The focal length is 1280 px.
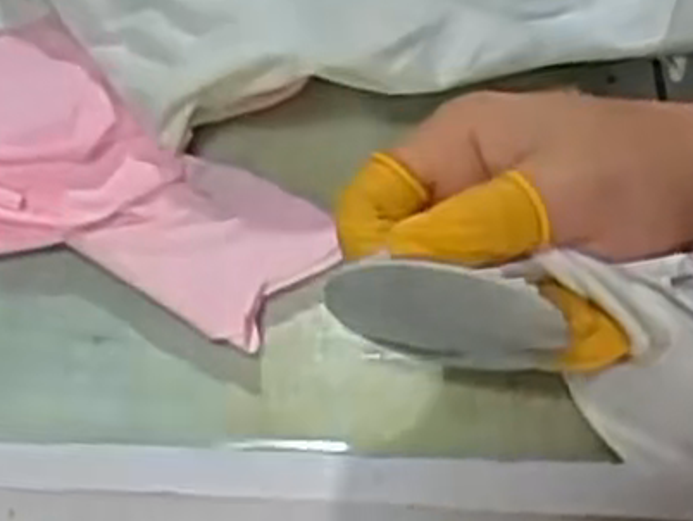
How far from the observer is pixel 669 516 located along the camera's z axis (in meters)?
0.336

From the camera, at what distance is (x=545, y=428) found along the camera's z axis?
1.200 feet

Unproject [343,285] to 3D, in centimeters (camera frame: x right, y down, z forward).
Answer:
(0.0, 0.6, 32.4)

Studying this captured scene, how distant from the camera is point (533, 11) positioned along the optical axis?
44.6 centimetres

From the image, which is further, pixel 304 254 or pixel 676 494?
pixel 304 254

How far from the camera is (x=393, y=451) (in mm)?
361

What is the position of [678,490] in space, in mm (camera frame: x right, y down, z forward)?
(87, 60, 339)

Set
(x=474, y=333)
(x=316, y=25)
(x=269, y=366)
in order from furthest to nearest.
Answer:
(x=316, y=25) > (x=269, y=366) > (x=474, y=333)

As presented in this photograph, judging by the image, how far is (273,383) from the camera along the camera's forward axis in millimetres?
374

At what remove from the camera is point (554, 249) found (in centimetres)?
32.7

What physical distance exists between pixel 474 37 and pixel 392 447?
144 mm

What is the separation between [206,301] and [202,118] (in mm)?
75

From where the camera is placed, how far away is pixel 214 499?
0.346m

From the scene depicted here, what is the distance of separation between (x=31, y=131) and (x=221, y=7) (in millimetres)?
72

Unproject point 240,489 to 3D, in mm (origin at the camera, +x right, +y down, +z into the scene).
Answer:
(-28, 60, 347)

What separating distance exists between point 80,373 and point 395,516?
105 mm

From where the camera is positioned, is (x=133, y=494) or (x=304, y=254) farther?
(x=304, y=254)

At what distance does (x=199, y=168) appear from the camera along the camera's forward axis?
0.419 metres

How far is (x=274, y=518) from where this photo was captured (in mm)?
342

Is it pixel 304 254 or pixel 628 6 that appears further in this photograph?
pixel 628 6

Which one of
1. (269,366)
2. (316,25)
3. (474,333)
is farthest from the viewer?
(316,25)

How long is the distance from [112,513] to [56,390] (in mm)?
50

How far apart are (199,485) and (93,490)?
0.028 metres
